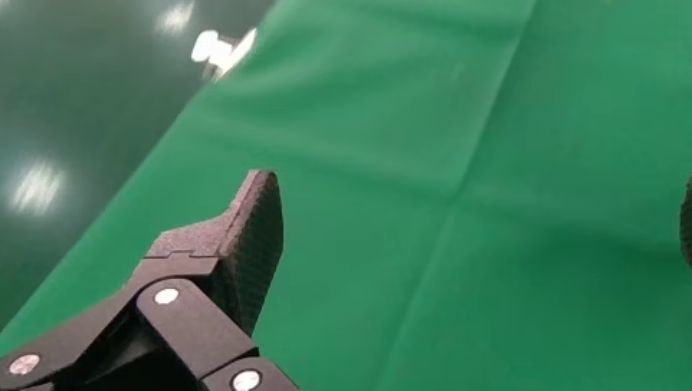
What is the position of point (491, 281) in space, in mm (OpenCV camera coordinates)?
(133, 78, 564)

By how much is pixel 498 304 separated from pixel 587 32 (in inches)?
16.22

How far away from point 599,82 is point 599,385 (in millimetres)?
370

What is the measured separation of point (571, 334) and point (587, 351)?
0.02 m

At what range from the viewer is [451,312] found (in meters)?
0.55

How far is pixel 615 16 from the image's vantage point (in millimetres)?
776

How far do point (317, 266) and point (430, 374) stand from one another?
14.3 cm

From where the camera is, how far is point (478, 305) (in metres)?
0.55

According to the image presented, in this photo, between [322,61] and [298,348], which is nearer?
[298,348]

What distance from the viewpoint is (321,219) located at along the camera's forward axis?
0.62 meters

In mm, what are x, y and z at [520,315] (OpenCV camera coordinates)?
(154, 106, 541)

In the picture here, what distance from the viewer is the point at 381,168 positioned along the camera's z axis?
65.1cm

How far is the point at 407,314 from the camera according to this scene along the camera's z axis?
55.1cm

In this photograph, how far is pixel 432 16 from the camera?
79.6 centimetres

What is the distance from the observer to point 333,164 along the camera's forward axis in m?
0.66

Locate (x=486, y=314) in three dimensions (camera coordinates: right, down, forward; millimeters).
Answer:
(125, 104, 544)

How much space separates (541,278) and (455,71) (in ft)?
0.94

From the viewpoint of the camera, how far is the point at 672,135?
649mm

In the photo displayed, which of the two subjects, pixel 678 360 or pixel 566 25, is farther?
pixel 566 25

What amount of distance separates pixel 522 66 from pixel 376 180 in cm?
24.5

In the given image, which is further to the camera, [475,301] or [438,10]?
[438,10]
